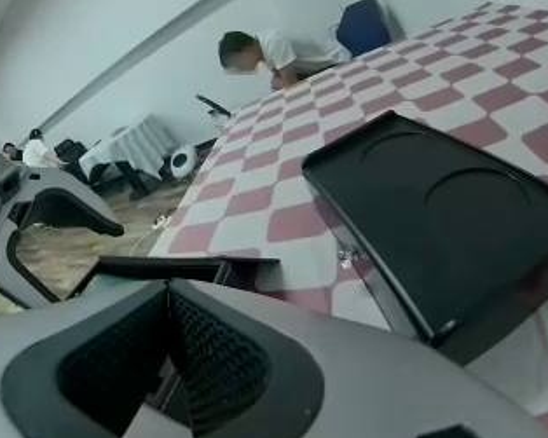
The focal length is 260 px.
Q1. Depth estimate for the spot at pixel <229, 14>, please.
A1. ~2.025 metres

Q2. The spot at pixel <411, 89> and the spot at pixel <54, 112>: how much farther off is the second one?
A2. ~2.141 metres

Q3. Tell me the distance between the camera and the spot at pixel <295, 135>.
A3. ~0.579 metres

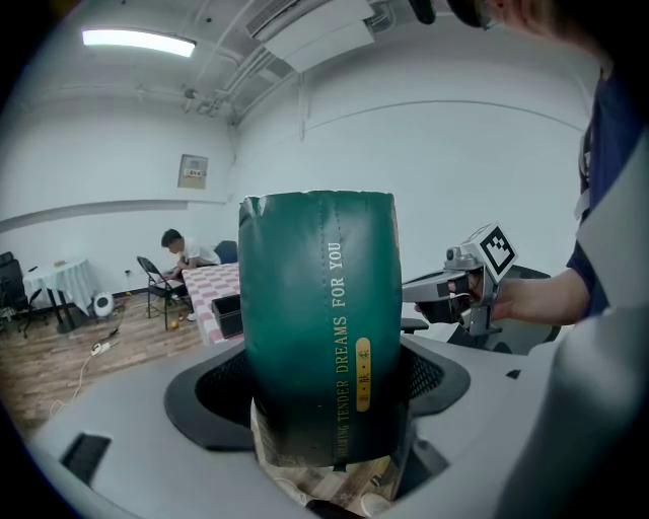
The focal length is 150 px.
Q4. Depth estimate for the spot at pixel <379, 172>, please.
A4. ~0.993 metres

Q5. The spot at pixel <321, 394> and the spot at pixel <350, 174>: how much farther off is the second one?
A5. ~1.053 metres

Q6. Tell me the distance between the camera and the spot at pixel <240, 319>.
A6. ~0.456 metres

